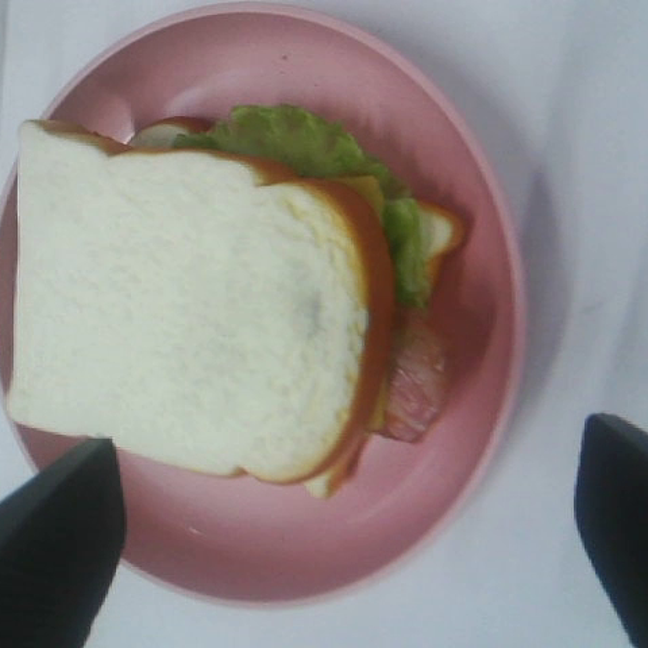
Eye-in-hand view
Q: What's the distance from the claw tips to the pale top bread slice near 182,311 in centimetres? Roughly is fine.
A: About 10 centimetres straight-line.
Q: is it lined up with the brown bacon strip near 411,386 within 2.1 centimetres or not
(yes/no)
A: No.
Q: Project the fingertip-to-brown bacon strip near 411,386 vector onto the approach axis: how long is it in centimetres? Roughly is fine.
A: Approx. 8 centimetres.
